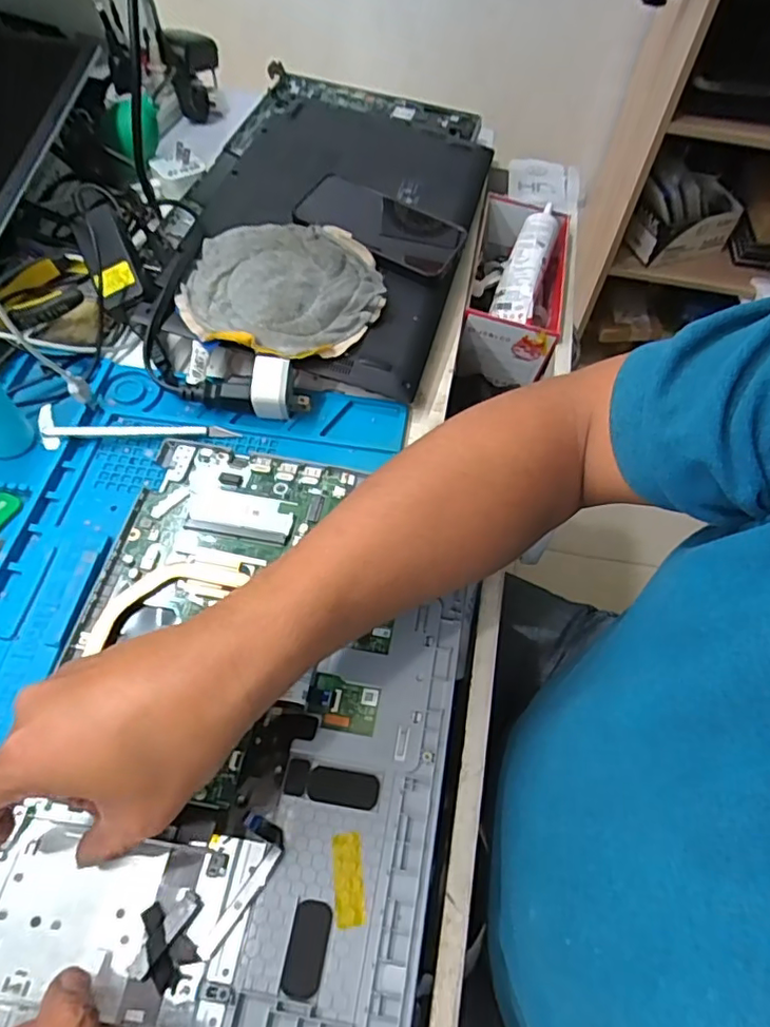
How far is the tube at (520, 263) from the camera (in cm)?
59.2
